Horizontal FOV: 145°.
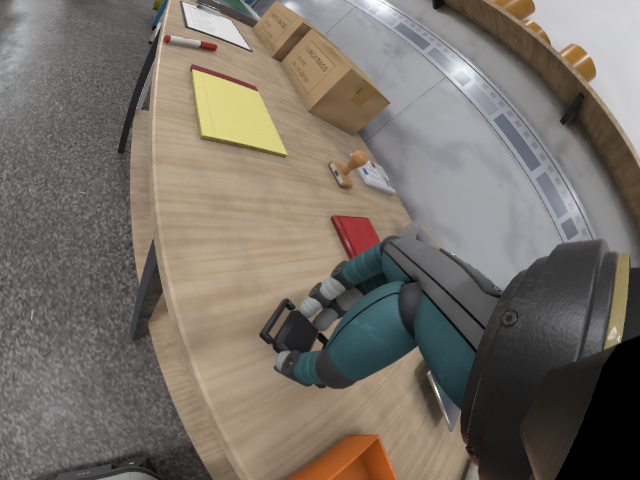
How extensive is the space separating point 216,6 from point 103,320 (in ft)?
4.44

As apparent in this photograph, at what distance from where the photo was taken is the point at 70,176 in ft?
2.32

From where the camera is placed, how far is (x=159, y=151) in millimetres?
229

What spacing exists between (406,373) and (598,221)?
63.9 centimetres

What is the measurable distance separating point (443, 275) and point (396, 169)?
2.435ft

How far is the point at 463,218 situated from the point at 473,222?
0.03 meters

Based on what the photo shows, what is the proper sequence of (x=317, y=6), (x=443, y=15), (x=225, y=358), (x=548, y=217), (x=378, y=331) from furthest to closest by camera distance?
(x=317, y=6) > (x=443, y=15) > (x=548, y=217) > (x=225, y=358) > (x=378, y=331)

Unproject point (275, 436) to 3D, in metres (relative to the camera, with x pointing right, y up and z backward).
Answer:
(-0.038, -0.166, -0.167)

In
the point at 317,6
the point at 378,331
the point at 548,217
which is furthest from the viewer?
the point at 317,6

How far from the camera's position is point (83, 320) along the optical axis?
571 millimetres

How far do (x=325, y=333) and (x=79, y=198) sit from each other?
3.786 ft

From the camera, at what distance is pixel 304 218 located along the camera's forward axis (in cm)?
35.1

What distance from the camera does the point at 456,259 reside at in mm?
77

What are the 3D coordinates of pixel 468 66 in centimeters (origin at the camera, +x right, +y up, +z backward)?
(45.3, 52.9, -55.1)

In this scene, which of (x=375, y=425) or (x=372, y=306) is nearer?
(x=372, y=306)

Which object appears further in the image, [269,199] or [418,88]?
[418,88]

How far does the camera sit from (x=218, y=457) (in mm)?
472

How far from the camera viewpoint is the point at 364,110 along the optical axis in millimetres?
645

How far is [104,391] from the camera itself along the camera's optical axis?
509 mm

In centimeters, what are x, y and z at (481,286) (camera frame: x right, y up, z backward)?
(4.4, -1.3, -5.9)

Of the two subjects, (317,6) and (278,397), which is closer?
(278,397)

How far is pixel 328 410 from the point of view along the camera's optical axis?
21.6 cm

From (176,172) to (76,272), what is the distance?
853 mm
